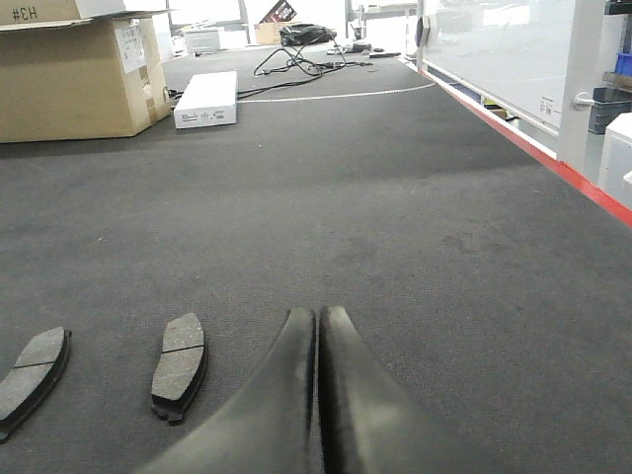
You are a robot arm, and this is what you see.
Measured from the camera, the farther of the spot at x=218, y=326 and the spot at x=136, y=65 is the spot at x=136, y=65.
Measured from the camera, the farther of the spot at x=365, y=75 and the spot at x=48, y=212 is the spot at x=365, y=75.
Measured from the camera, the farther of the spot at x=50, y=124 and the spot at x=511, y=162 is the spot at x=50, y=124.
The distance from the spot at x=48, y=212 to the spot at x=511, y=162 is 68.8 centimeters.
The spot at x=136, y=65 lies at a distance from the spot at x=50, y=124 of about 23.1 centimeters.
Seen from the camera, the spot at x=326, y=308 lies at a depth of 12.8 centimeters.
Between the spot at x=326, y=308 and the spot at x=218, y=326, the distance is 32.1 centimeters.
